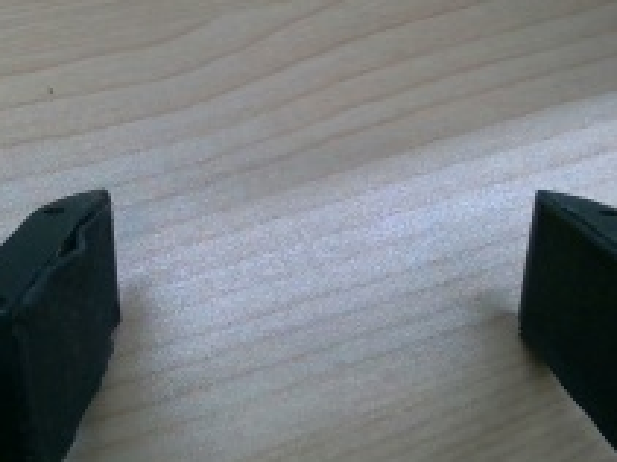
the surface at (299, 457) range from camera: 9.7 cm.
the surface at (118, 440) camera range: 9.5 cm.
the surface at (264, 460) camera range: 9.6 cm.
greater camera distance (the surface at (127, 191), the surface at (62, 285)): The surface at (127, 191).
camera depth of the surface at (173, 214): 11.3 cm.
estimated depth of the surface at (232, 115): 12.4 cm.
